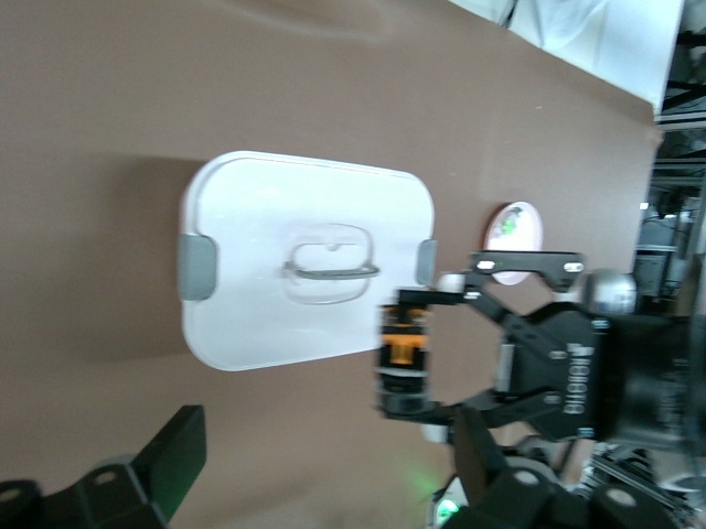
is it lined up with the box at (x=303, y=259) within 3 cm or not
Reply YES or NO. NO
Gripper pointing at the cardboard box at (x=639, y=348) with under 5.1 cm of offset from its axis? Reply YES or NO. can't see any cardboard box
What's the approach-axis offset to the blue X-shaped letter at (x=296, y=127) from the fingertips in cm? can't see any blue X-shaped letter
